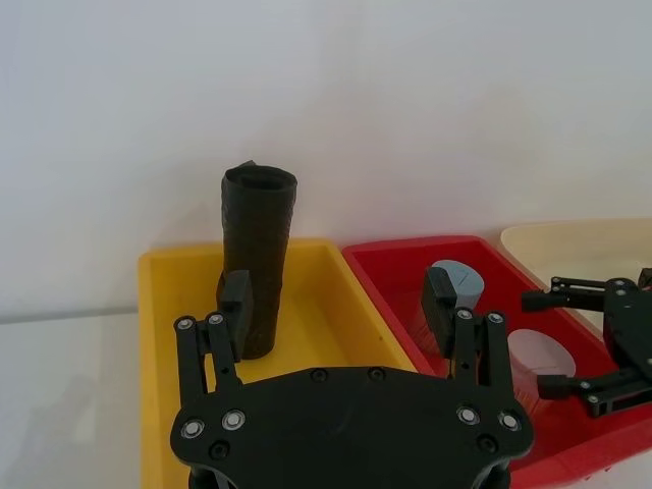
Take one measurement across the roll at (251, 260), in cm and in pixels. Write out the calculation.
Physical size ≈ 4.7 cm
Endpoints: (223, 258), (283, 263)
Size in pixels = √((283 − 223)² + (263 − 258)²) = 60 px
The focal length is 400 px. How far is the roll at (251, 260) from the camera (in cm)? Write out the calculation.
Depth = focal length × physical size ÷ size in pixels = 400 × 4.7 ÷ 60 = 31.3 cm
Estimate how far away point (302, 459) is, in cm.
9.6
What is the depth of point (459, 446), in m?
0.098
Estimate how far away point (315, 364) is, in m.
0.384
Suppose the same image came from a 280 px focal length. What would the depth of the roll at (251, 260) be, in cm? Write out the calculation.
Depth = focal length × physical size ÷ size in pixels = 280 × 4.7 ÷ 60 = 21.9 cm
